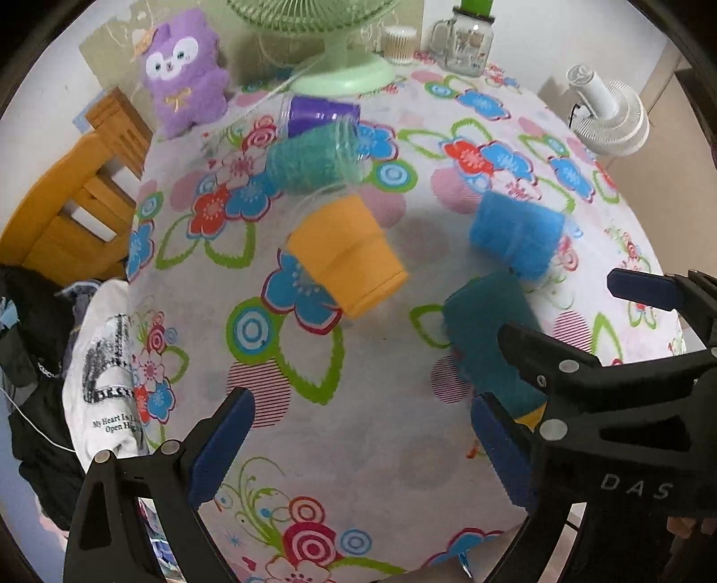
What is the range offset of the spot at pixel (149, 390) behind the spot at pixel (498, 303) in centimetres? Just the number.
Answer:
3.7
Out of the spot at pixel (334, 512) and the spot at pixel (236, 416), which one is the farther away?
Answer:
spot at pixel (334, 512)
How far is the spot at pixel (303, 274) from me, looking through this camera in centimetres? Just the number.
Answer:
23.0
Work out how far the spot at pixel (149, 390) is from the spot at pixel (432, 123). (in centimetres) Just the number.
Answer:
44.4
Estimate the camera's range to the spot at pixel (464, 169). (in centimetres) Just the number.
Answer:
25.7
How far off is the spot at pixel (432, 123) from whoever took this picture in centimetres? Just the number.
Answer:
28.1
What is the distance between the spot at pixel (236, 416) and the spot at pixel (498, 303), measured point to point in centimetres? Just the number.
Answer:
16.5
